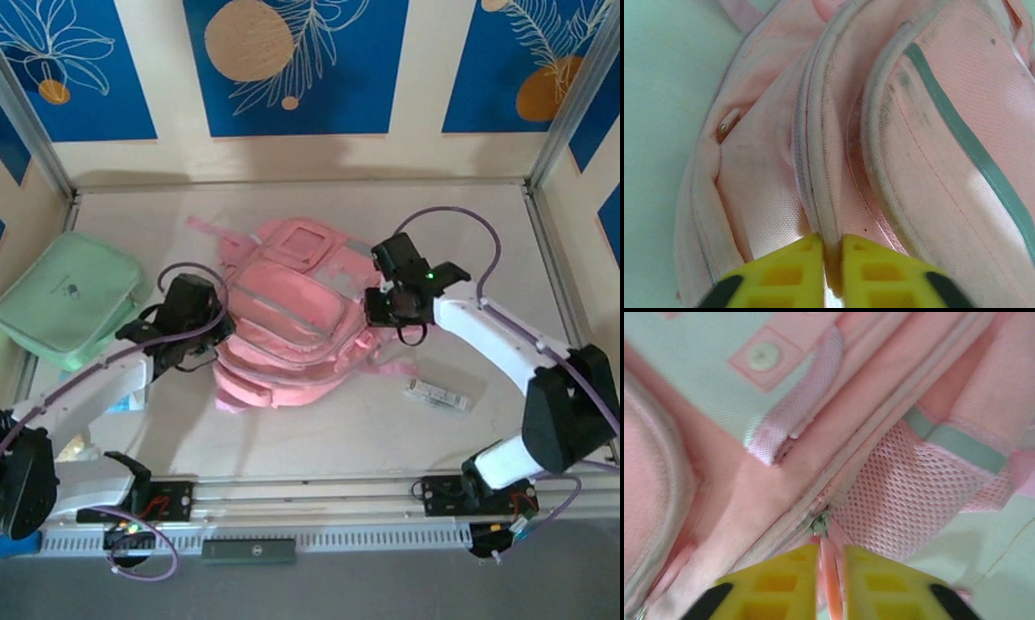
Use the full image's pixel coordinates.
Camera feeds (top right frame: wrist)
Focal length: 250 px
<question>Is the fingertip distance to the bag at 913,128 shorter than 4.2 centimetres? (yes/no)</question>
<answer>no</answer>
